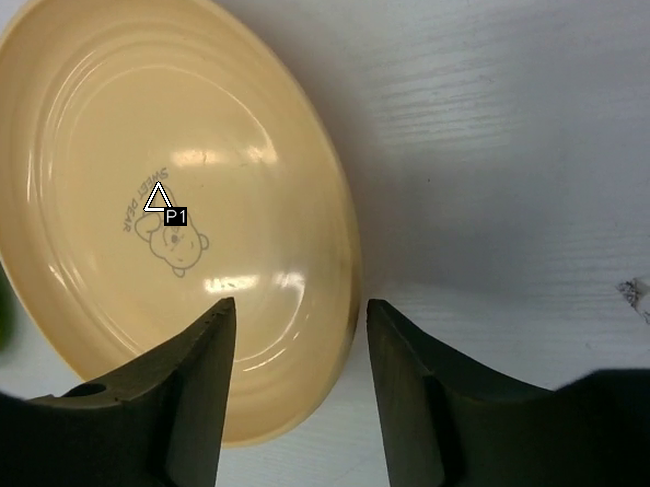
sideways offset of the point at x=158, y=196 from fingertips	left 0.06 m
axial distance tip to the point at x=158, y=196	0.06 m
